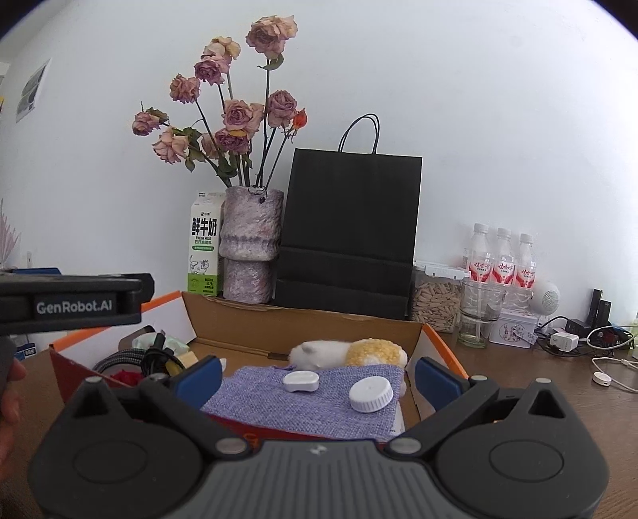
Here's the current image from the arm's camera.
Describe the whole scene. A dark gripper reaches toward an open cardboard box holding a purple-grey cloth, small white items, a plush toy and some cables. Behind it on a brown table are a vase of dusty pink flowers, a carton, a black paper bag and clear bottles. The wall behind is plain white.
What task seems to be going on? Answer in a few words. Handling small items in a box
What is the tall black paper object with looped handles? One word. Bag
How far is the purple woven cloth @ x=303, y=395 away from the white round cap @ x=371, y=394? About 2in
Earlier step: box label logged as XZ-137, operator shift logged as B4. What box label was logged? The box label was logged as XZ-137.
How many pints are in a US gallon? There are 8 pints in a US gallon.
